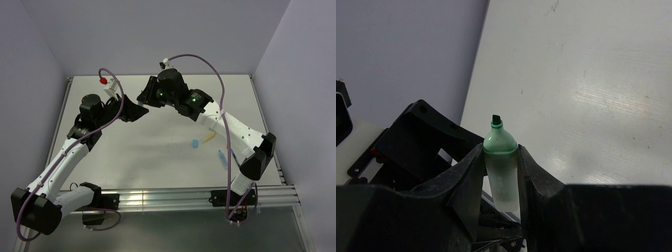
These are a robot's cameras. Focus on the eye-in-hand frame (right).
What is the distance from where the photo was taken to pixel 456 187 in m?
0.08

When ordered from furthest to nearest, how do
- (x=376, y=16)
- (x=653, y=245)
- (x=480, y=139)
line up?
(x=376, y=16) → (x=480, y=139) → (x=653, y=245)

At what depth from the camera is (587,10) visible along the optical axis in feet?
1.42

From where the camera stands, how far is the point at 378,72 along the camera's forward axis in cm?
52.5

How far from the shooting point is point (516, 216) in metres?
0.53

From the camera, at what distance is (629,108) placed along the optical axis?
0.37 metres

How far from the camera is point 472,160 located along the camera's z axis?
0.367 ft

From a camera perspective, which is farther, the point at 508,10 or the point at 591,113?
the point at 508,10

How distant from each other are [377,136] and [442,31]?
536 mm

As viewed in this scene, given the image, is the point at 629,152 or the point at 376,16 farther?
the point at 376,16

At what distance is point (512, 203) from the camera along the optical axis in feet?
0.56

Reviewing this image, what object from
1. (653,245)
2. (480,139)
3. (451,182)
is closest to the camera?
(653,245)

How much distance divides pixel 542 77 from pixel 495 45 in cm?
20.0

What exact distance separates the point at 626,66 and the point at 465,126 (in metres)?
0.48

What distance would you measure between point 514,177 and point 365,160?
0.12 m

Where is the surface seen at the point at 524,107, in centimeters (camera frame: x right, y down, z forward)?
(4.1, -4.5, 52.9)

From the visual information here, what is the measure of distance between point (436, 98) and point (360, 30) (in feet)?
0.84

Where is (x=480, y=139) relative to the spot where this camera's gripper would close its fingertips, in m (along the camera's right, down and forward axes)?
(-0.021, -0.005, 0.045)

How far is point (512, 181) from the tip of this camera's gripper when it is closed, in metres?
0.03

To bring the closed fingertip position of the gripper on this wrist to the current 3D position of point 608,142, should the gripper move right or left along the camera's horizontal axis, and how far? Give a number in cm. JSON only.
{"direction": "right", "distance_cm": 19.8}

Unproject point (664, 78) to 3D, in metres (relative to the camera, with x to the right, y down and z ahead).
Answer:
(0.261, -0.078, 0.342)

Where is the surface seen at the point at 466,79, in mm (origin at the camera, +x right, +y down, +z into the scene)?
(-145, -160, 718)

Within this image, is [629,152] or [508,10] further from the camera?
[508,10]

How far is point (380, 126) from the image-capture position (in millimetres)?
566

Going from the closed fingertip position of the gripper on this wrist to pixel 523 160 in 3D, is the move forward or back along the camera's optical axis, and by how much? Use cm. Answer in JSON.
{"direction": "back", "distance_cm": 3.7}

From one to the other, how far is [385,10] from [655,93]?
0.61 metres

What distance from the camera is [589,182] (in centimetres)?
41.4
